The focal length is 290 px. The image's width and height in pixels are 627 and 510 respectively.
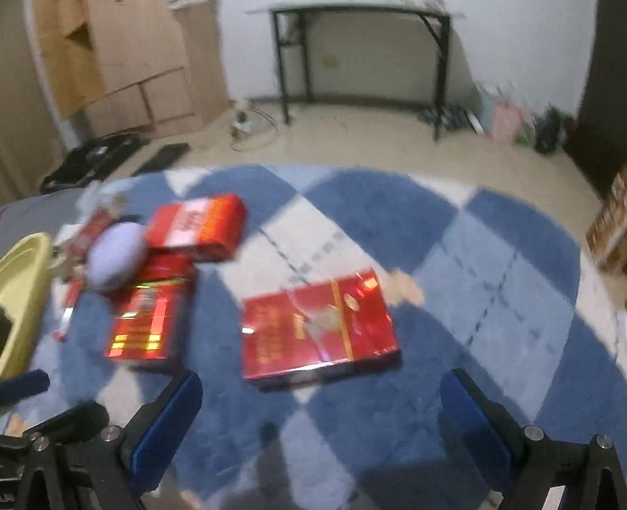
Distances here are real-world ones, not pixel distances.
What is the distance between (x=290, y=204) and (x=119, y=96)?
213.0 cm

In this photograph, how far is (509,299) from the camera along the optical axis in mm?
207

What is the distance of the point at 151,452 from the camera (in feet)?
0.204

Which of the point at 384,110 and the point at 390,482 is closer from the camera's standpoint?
the point at 390,482

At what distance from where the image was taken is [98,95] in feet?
5.266

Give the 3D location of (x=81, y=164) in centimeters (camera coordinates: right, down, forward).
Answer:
(-152.0, -64.5, 147.3)

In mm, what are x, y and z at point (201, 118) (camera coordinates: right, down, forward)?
(-734, -919, 1751)

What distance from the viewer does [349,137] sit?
1560 mm

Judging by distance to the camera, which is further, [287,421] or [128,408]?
[128,408]

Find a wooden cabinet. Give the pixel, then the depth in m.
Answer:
(128, 59), 1.386 m

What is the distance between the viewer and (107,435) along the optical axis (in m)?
0.059

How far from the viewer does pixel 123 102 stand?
5.300ft

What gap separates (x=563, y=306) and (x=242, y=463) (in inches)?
11.13

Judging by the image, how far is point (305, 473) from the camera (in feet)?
0.478

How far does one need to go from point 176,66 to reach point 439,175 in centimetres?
165.2

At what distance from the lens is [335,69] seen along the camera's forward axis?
1762 millimetres

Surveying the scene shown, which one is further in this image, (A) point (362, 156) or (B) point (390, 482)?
(A) point (362, 156)

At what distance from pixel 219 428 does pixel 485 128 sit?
2086mm

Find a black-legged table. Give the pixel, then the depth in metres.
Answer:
(443, 78), 1.238 metres
